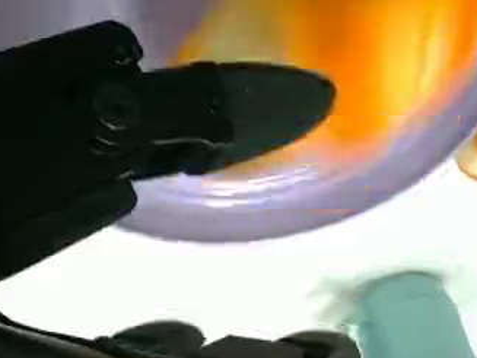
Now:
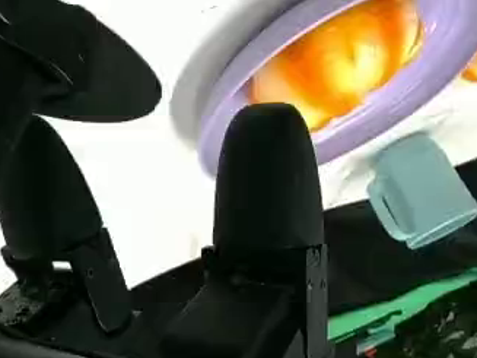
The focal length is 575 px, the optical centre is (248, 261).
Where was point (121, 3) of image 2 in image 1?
out of view
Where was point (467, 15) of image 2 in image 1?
out of view
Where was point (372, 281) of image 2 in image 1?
out of view
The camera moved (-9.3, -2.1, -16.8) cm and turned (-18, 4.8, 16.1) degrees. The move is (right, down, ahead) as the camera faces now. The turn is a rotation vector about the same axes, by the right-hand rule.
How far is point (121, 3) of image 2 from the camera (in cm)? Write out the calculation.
Same point in image 1: out of view, so can't triangulate
Depth by eye: about 22.8 cm
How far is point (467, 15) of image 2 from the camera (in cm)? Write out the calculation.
Same point in image 1: out of view, so can't triangulate
Depth by eye: about 33.1 cm
